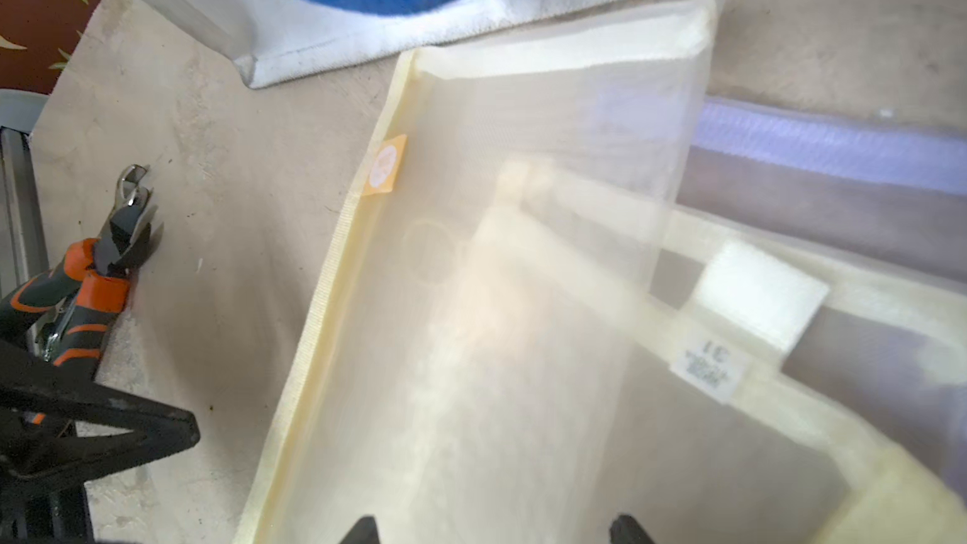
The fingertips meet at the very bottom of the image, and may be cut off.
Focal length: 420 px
After a 26 centimetres push forward along its pointing axis, is the end effector still shy of the pliers at [82, 289]? Answer yes or no. -> No.
Whether the pliers at [82, 289] is to the gripper's right. Answer yes or no. -> No.
